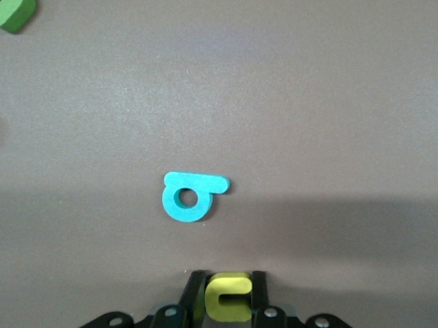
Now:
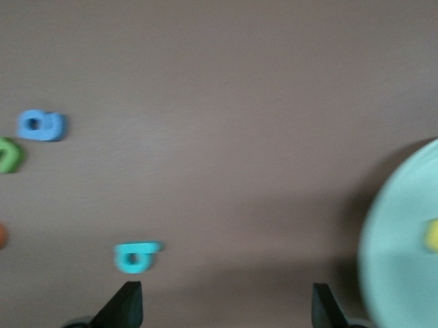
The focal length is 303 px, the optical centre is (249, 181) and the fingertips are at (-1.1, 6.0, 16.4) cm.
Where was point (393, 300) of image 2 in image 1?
out of view
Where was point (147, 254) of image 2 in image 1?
[210, 193]
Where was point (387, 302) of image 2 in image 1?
out of view
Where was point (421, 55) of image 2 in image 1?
out of view
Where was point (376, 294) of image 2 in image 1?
out of view
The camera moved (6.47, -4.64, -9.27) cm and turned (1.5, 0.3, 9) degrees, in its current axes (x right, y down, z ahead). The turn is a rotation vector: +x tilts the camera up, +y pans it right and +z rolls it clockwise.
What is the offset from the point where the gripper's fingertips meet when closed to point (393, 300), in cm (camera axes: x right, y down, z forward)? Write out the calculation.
Same point in image 1: out of view, so can't triangulate
Depth by eye ≈ 23.5 cm
Right of the camera ≈ 11.3 cm
Down from the camera ≈ 9.4 cm
From the fingertips = (right, down, depth) - fingertips = (11.3, 9.4, 23.5) - (-1.1, 6.0, 16.4) = (12.4, 3.4, 7.1) cm
Between the fingers? no
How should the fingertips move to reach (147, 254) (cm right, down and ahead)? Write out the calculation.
Same point in image 1: (210, 193)
Lens distortion: small
Corrected for the turn = (210, 193) rotated by (-1.5, -0.3, -9) degrees = (211, 207)
Disparity in x = 211 - 147 = 64 px
Pixels from centre = 211 - 249 = -38 px
Depth = (focal length × move right - pixels from centre × move ahead) / disparity = (303 × 6.47 - (-38) × (-9.27)) / 64 = (1960.41 - 352.26) / 64 = 1608.15 / 64 = 25.1 cm
Right of the camera = (x - centre x) × depth / focal length = (147 - 249) × 25.1 / 303 = -8.4 cm
Down from the camera = (y - centre y) × depth / focal length = (254 - 181) × 25.1 / 303 = 6.0 cm
From the fingertips = (right, down, depth) - fingertips = (-8.4, 6.0, 25.1) - (-1.1, 6.0, 16.4) = (-7.3, 0.0, 8.7) cm
Between the fingers? no
